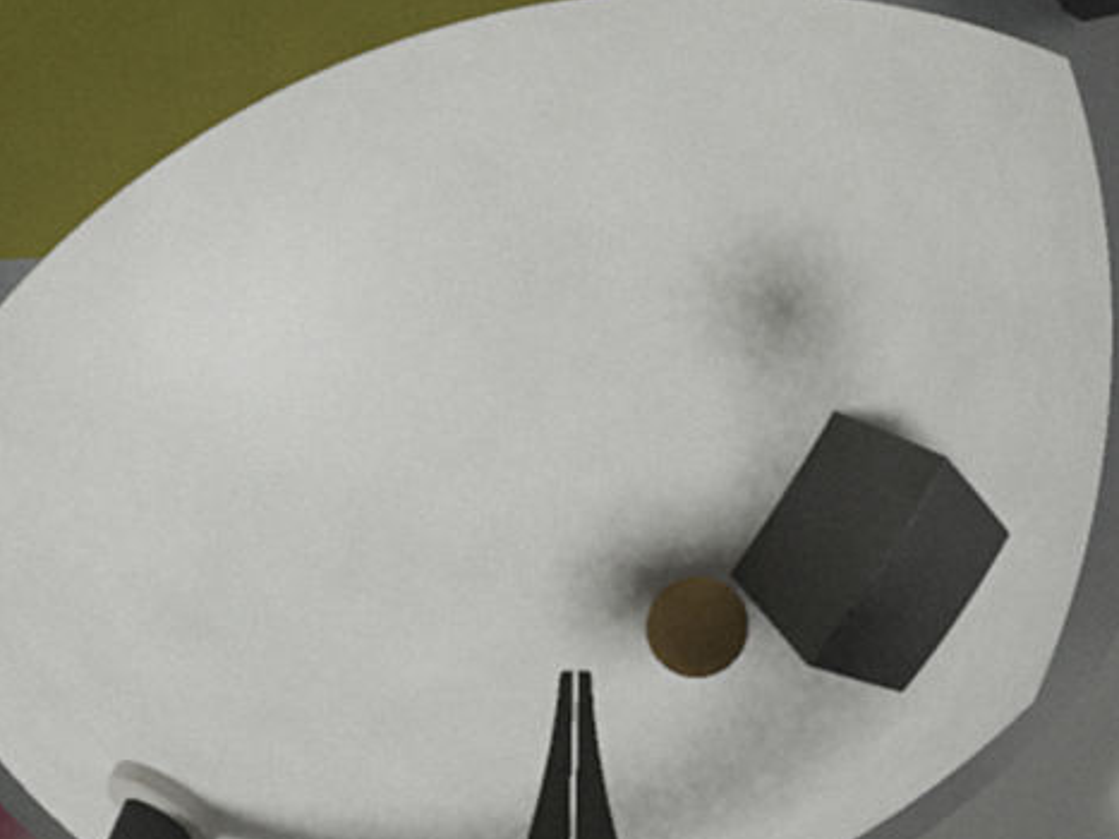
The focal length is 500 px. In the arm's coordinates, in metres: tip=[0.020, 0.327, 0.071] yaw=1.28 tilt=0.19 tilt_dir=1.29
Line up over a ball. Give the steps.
Ball: pixel (698, 626)
Spot straight below the gripper: (549, 574)
Gap right in the picture ≈ 0.050 m
Gap up in the picture ≈ -0.007 m
Picture right, in the arm's axes = (cos(yaw), sin(yaw)) = (cos(1.28), sin(1.28)) = (0.287, 0.958)
Picture up, in the arm's axes = (-sin(yaw), cos(yaw)) = (-0.958, 0.287)
Move = gap right * picture right + gap up * picture up = 0.050 * (0.287, 0.958) + (-0.007) * (-0.958, 0.287) = (0.021, 0.046) m
New position = tip + move = (0.020, 0.327) + (0.021, 0.046) = (0.041, 0.373) m
Length of the move = sqrt(0.021^2 + 0.046^2) = 0.051 m
Lined up before moving (within 0.02 m)? 0.051 >= 0.02, so no
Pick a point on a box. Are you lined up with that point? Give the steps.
Box: pixel (870, 554)
Spot straight below the gripper: (549, 574)
Gap right in the picture ≈ 0.102 m
Gap up in the picture ≈ 0.028 m
Picture right, in the arm's axes = (cos(yaw), sin(yaw)) = (cos(1.28), sin(1.28)) = (0.287, 0.958)
Picture up, in the arm's axes = (-sin(yaw), cos(yaw)) = (-0.958, 0.287)
Move = gap right * picture right + gap up * picture up = 0.102 * (0.287, 0.958) + 0.028 * (-0.958, 0.287) = (0.002, 0.106) m
New position = tip + move = (0.020, 0.327) + (0.002, 0.106) = (0.022, 0.433) m
Length of the move = sqrt(0.002^2 + 0.106^2) = 0.106 m
Lined up (within 0.02 m)? 0.106 >= 0.02, so no
